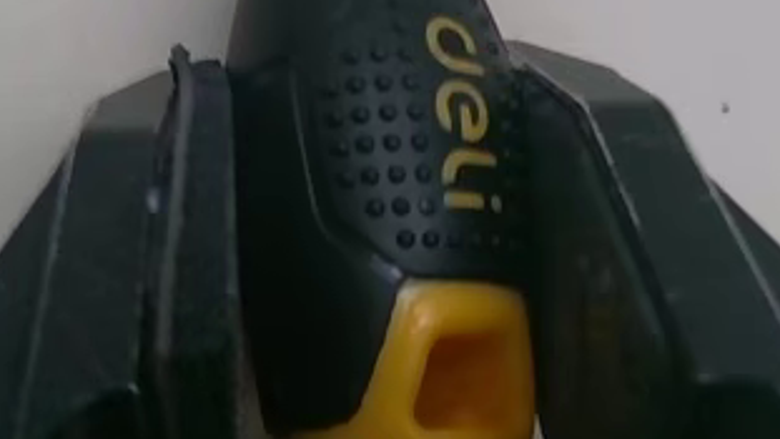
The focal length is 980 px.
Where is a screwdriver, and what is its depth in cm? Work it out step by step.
Location: (367, 66)
Edges: (236, 15), (481, 1)
Span in pixels = sqrt((481 - 236)^2 + (15 - 1)^2) = 245 px
Physical span: about 2.2 cm
Distance from the camera = focal length * physical span / span in pixels = 980 * 2.2 / 245 = 8.8 cm
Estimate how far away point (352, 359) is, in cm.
7.4
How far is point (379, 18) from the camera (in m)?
0.082
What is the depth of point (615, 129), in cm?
7.0
